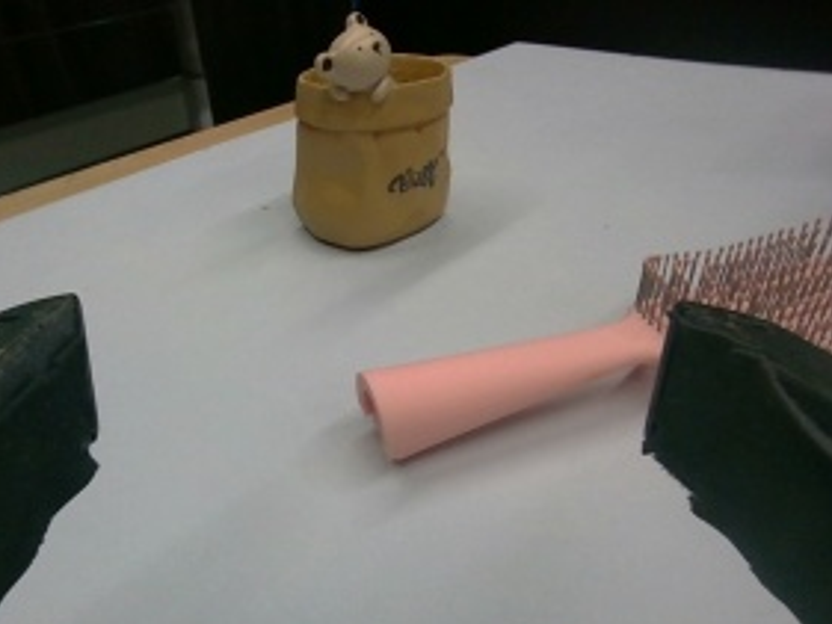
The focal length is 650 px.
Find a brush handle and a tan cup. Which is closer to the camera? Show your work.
Brush handle: at (436, 397), depth ≈ 20.1 cm
Tan cup: at (371, 146), depth ≈ 29.9 cm
Comparison: 20.1 < 29.9
Closer: brush handle
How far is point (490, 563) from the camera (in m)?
0.177
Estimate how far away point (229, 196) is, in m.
0.405
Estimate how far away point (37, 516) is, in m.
0.080
